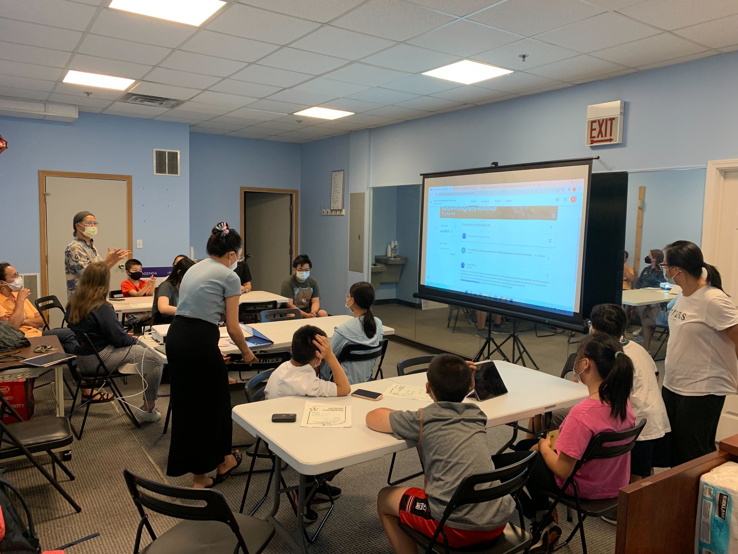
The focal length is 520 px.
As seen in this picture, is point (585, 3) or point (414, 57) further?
point (414, 57)

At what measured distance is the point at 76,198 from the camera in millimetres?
6641

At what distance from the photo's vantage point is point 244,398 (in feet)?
11.1

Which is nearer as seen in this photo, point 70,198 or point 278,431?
point 278,431

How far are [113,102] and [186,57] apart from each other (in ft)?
7.53

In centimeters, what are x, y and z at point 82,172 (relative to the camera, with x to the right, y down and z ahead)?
(-366, -133, 662)

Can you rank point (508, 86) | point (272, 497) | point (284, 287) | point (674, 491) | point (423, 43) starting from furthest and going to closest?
point (284, 287)
point (508, 86)
point (423, 43)
point (272, 497)
point (674, 491)

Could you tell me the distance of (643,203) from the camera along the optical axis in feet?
14.0

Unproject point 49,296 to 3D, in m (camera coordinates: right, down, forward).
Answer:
(-3.16, 0.20, 5.14)

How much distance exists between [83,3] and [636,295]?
4.51m

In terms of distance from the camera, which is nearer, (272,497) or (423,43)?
(272,497)

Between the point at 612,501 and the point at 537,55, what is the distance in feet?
10.3

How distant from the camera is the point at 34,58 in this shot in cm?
424

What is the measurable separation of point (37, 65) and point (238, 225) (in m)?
4.18

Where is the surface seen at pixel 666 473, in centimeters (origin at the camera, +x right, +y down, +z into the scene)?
(84, 55, 146)

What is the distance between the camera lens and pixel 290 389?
101 inches

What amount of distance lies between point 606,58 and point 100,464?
458 cm

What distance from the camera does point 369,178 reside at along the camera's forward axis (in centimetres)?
733

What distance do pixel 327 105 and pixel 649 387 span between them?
4564 millimetres

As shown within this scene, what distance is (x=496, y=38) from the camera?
3592 mm

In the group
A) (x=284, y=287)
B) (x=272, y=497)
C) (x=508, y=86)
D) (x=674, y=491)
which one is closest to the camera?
(x=674, y=491)

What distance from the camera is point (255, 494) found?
2994mm

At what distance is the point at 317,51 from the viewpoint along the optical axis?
3965 mm
